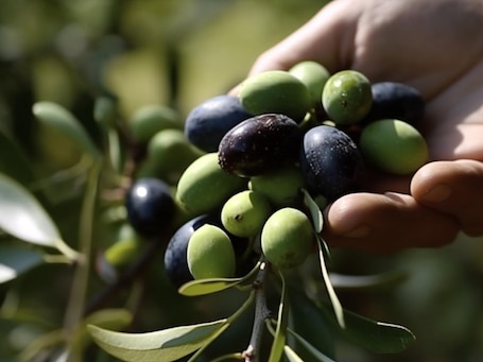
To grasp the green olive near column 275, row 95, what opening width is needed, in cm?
1.3
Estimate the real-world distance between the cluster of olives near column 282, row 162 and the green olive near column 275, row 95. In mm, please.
22
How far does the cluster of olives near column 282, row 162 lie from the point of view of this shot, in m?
0.430
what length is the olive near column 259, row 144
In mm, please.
25
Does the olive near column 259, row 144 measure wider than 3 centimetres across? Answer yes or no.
no
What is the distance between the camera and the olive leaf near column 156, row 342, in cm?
39.6
